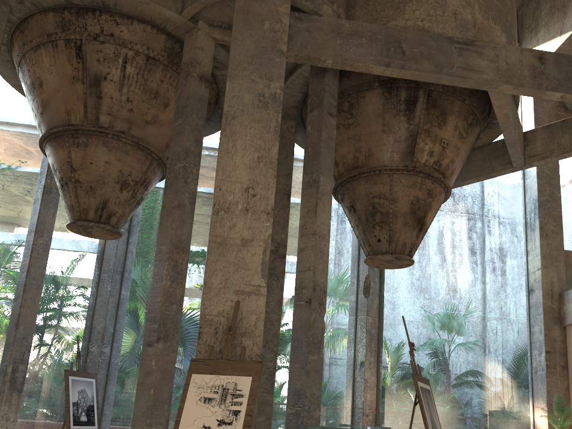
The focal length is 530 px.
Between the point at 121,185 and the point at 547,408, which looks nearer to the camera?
the point at 121,185

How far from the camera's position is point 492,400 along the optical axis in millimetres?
46519

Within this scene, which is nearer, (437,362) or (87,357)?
(87,357)

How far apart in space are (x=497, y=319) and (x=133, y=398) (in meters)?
35.1

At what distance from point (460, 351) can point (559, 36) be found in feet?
137

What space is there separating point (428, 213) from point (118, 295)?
6.22 meters

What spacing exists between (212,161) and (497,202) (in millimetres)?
29208

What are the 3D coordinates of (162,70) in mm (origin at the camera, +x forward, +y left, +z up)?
(8127, 1816, 2092)

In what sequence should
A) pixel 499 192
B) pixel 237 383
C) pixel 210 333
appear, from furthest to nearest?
pixel 499 192
pixel 210 333
pixel 237 383

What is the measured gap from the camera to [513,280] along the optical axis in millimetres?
52303

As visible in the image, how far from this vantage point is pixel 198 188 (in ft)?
150

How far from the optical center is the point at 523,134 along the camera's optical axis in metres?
9.73

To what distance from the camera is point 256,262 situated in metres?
5.28

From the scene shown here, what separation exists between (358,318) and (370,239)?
9.75 feet

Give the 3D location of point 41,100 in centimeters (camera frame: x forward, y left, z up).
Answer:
(808, 358, 165)

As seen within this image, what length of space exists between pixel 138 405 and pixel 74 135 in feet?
13.3

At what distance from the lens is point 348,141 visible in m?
8.56

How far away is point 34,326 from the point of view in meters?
9.10

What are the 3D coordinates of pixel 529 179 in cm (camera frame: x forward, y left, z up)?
(1241, -568, 81)

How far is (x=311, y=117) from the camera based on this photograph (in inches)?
306

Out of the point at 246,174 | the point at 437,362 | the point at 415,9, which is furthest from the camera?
the point at 437,362

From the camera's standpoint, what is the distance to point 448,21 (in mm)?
7859

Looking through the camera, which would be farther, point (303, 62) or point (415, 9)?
point (415, 9)
